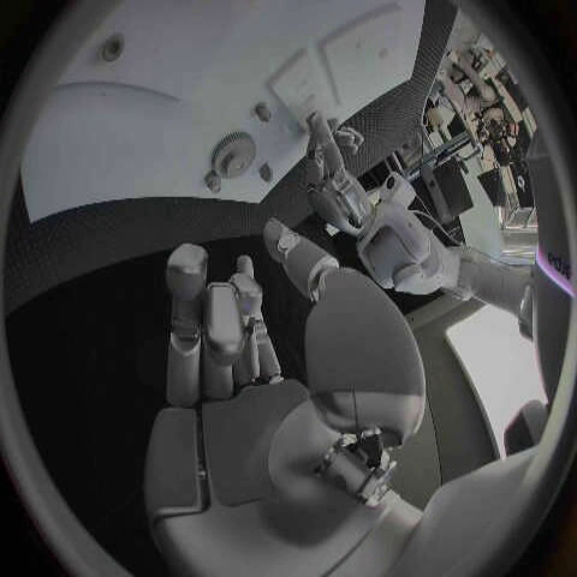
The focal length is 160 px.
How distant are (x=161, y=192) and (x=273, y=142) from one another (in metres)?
0.166

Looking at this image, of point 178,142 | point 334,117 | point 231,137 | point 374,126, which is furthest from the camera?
point 374,126

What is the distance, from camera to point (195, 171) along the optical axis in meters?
0.169

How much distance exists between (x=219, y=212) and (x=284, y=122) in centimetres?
18.6

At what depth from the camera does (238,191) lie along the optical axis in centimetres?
27.2

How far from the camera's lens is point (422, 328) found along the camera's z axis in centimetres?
188.1

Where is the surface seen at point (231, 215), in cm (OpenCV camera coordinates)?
(-11.7, -13.0, 34.0)

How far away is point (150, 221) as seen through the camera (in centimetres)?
18.6

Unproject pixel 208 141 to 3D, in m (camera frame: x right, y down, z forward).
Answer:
(-0.085, -0.133, 0.143)

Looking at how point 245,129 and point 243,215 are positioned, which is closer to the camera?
point 245,129

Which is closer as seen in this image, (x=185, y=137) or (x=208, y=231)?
(x=185, y=137)

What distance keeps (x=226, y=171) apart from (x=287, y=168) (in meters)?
0.159

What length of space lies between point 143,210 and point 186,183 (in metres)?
0.068

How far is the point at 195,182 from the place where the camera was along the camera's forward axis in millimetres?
185

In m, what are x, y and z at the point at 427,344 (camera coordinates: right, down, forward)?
(2.007, 0.632, 1.687)

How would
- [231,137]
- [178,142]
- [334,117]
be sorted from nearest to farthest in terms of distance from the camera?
[178,142]
[231,137]
[334,117]

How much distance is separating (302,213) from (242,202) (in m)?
0.378

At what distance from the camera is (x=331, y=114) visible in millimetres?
193

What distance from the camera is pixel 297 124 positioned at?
191 mm

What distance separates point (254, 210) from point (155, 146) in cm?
28.9

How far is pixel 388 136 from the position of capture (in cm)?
33.2

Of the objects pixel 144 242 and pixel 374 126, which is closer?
pixel 144 242

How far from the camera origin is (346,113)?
0.671 feet
